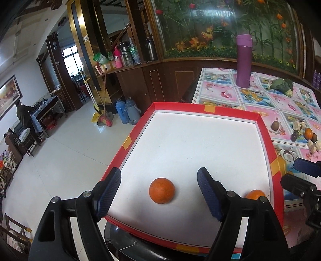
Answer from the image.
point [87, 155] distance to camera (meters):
1.4
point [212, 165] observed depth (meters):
0.2
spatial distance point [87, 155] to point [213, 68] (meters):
1.7
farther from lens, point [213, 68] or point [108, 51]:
point [108, 51]
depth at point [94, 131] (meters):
1.8
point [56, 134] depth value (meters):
2.2
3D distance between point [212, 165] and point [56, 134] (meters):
3.2
